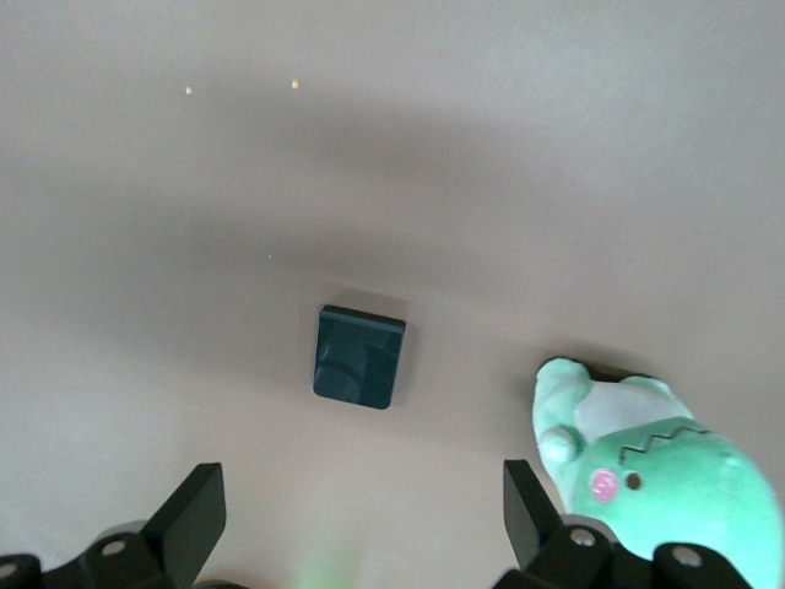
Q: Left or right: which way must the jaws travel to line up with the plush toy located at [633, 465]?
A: Right.
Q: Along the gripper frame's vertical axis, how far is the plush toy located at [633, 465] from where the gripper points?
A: Down 1.5 inches.
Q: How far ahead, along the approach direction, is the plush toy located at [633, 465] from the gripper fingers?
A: 3.1 inches.
